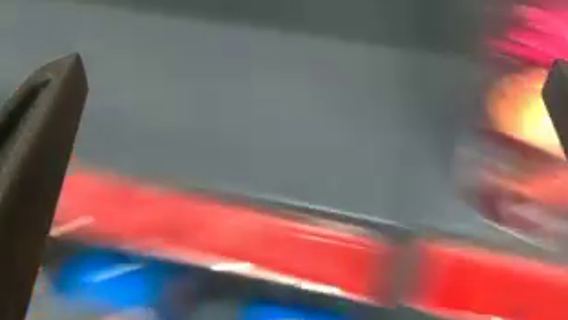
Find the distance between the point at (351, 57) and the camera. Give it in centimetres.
38.6
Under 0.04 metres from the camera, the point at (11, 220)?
no
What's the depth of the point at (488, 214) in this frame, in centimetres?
31.3
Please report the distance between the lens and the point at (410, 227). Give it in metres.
0.313
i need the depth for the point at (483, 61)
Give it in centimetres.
37.5
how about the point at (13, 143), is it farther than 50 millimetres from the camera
yes
